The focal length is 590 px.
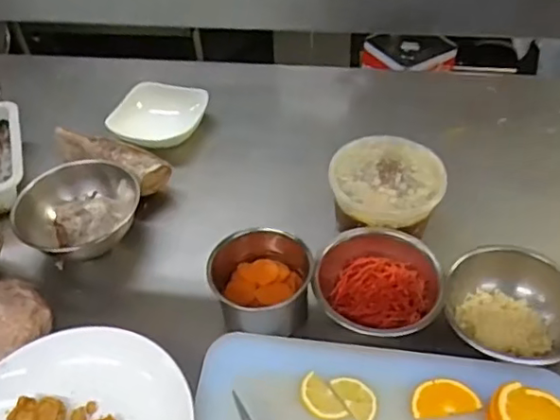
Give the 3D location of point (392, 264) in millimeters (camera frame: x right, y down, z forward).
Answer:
(139, 68, 736)

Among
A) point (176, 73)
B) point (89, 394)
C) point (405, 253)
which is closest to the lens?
point (89, 394)

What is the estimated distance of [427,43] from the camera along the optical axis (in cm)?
219.5

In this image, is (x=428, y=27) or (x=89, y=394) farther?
(x=428, y=27)

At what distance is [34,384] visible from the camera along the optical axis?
639 millimetres

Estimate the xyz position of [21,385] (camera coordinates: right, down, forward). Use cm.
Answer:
(-28.3, 19.2, 62.9)

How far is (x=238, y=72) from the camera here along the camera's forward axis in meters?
1.339

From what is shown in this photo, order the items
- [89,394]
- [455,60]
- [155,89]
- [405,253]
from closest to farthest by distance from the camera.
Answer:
1. [89,394]
2. [405,253]
3. [155,89]
4. [455,60]

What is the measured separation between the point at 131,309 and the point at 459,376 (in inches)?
16.93

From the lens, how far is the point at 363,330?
2.216 ft

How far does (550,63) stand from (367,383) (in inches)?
36.64

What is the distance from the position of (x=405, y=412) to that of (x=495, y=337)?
6.13 inches

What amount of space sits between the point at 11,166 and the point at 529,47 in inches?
42.20

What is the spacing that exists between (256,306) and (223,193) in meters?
0.275

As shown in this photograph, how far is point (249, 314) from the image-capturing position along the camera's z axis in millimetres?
679

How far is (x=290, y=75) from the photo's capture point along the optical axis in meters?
1.371

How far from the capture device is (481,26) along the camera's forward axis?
6.933 feet

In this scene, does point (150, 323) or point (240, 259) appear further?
point (150, 323)

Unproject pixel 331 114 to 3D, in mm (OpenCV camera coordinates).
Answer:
(123, -227, 1403)

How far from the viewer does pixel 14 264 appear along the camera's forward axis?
2.553 feet

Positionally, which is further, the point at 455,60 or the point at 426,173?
the point at 455,60

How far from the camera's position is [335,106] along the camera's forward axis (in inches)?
55.04

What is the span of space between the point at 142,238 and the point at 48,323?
0.191 m
